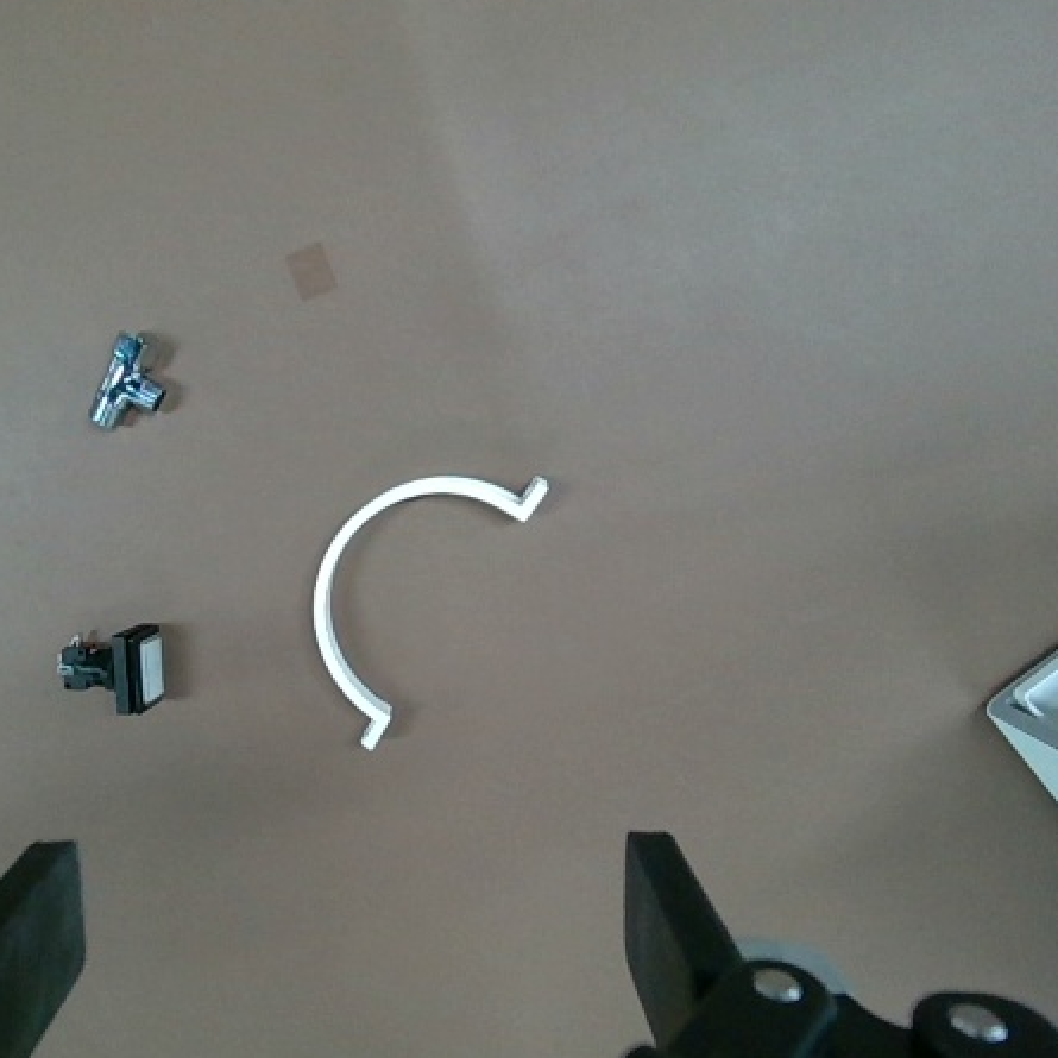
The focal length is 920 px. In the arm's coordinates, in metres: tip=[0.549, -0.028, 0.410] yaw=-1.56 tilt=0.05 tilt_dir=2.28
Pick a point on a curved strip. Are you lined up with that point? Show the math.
Curved strip: pixel (433, 486)
Spot straight below the gripper: (425, 528)
Error right in the image ≈ 0.006 m
Error up in the image ≈ 0.027 m
Image right, in the arm's axes = (cos(yaw), sin(yaw)) = (cos(-1.56), sin(-1.56)) = (0.011, -1.000)
Image up, in the arm's axes = (-sin(yaw), cos(yaw)) = (1.000, 0.011)
Move = error right × image right + error up × image up = 0.006 × (0.011, -1.000) + 0.027 × (1.000, 0.011) = (0.027, -0.006) m
New position = tip + move = (0.549, -0.028) + (0.027, -0.006) = (0.576, -0.034) m
Distance to move = √(0.027² + (-0.006)²) = 0.028 m
Lined up (within 0.02 m)? 0.028 ≥ 0.02, so no
